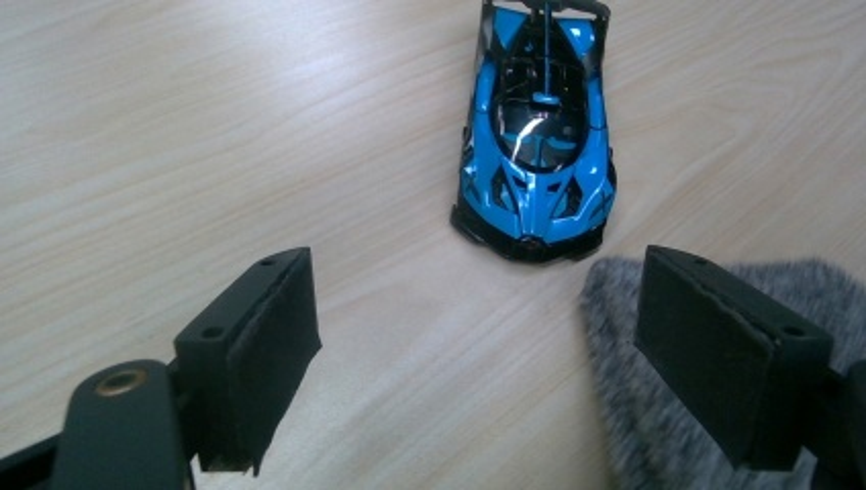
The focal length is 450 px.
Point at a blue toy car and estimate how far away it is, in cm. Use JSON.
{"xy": [536, 192], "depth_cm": 18.3}
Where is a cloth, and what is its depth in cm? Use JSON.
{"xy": [666, 454], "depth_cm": 14.1}
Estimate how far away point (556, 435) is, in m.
0.159
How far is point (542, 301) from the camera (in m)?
0.184
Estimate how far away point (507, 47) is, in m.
0.216
